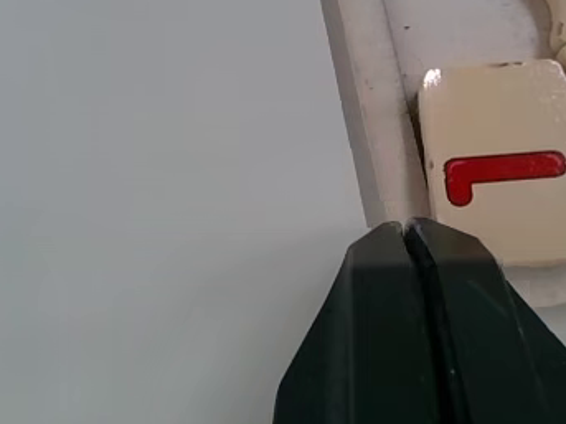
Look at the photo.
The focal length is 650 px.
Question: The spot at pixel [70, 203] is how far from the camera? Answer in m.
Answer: about 0.121 metres

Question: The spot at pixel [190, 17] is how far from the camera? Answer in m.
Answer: about 0.125 metres

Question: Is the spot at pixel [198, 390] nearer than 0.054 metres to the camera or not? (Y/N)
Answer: N

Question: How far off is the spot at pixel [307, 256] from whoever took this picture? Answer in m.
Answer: about 0.115 metres

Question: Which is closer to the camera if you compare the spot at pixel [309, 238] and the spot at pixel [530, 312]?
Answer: the spot at pixel [530, 312]

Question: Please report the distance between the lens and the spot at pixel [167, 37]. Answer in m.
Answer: about 0.125 metres

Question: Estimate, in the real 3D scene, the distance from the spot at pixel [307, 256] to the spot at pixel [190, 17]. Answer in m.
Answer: about 0.051 metres

